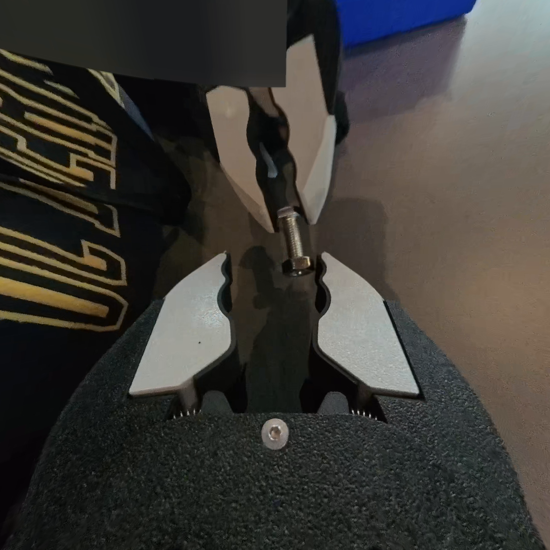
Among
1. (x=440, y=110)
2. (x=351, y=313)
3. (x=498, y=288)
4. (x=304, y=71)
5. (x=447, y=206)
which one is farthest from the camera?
(x=440, y=110)

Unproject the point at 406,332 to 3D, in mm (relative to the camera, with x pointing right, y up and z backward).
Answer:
(44, -19, -76)

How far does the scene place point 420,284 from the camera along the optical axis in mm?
151

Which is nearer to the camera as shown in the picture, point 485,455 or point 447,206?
point 485,455

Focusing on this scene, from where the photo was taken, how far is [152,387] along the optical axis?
61 mm

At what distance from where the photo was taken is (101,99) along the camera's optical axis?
0.14 m

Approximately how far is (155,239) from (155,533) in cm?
14.8

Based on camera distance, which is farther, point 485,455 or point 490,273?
point 490,273

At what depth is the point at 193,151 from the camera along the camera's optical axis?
9.69 inches

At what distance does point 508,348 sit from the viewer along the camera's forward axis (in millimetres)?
129

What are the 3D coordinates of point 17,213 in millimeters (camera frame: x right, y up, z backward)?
(-100, 24, -89)

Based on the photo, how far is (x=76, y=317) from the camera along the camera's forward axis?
10.0 centimetres

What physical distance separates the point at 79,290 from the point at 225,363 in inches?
3.13

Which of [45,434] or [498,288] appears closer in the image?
[45,434]

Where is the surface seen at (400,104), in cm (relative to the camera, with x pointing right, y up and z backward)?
(12.0, 16.4, -22.2)

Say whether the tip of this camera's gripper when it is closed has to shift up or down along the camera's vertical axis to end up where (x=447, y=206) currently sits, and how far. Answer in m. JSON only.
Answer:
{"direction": "up", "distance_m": 0.040}

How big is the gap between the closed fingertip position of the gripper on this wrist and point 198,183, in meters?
0.14

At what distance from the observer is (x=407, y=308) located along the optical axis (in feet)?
0.48

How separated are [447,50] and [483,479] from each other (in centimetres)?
36.6

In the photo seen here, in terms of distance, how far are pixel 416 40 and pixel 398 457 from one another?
1.280ft

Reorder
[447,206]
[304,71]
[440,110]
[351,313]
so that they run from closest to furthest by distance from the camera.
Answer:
1. [351,313]
2. [304,71]
3. [447,206]
4. [440,110]

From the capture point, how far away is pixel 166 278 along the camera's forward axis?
0.19 m

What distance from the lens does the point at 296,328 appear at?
154 millimetres

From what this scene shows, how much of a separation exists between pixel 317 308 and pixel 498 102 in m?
0.26

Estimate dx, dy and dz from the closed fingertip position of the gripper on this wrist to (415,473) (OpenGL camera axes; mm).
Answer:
(26, -47, 100)

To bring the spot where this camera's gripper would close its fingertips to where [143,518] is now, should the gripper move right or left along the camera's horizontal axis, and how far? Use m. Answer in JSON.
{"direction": "left", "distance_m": 0.021}

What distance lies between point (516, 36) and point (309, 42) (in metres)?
0.28
